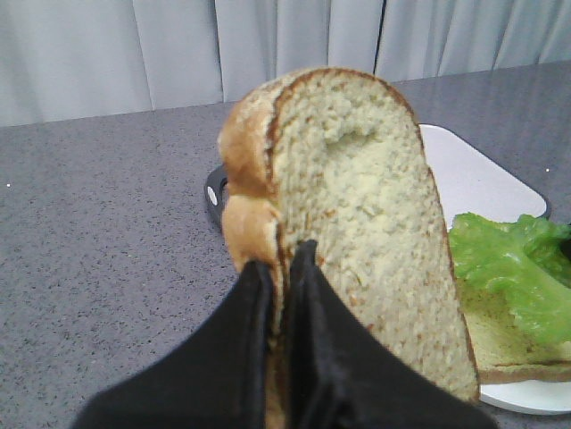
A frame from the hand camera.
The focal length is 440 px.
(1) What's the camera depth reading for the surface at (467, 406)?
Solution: 6.2 cm
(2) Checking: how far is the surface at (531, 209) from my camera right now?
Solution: 47.6 cm
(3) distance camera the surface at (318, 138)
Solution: 13.6 cm
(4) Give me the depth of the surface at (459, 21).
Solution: 80.1 cm
